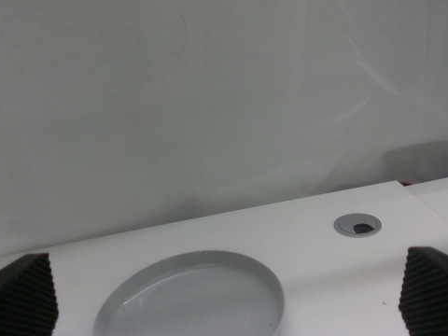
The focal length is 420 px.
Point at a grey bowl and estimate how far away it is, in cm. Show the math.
Location: (191, 294)
Endpoints: (112, 293), (283, 293)
Apparent span = 283 − 112 = 171 px
True span ≈ 18.2 cm
Distance from the camera = focal length × true span / apparent span = 420 × 18.2 / 171 = 44.7 cm
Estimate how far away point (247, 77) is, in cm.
58.0
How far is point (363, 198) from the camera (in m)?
0.607
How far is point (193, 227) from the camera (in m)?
0.600
